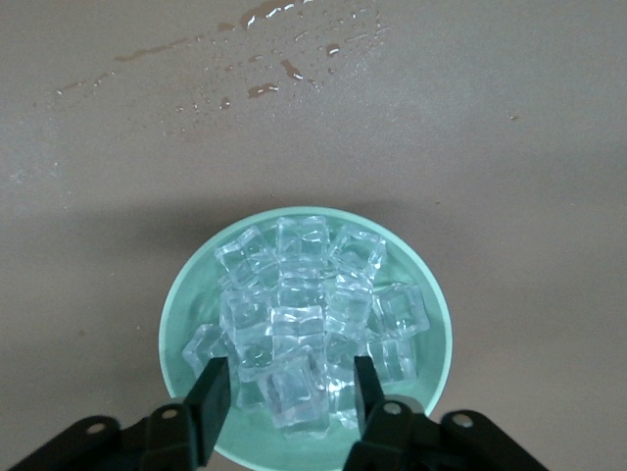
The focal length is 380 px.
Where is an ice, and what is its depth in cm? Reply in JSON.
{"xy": [399, 303], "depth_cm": 18.2}
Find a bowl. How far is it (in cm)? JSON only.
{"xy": [249, 441], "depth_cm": 18.9}
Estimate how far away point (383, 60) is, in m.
0.201
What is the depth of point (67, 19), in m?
0.195
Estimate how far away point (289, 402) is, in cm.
19.1
